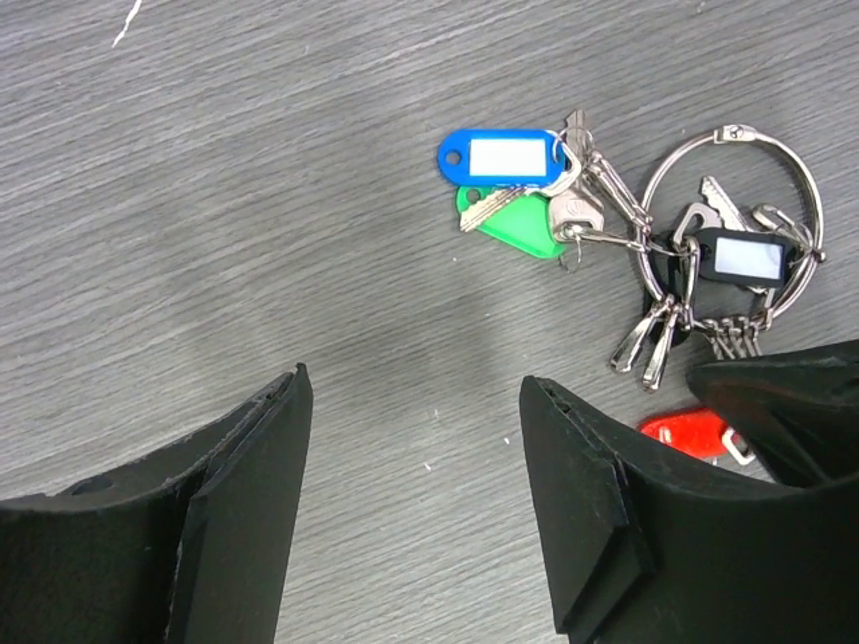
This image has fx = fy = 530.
Is it wrong to say the red tag at pixel column 693, row 432 isn't to the left of the blue tag at pixel column 475, row 157? No.
Moving the center of a region of interest from the red tag at pixel column 693, row 432 over to the blue tag at pixel column 475, row 157, is the horizontal move to the left or right? Left.
In pixel coordinates where y counts downward from the top row, which of the red tag at pixel column 693, row 432 or the blue tag at pixel column 475, row 157 has the smaller y value? The blue tag.
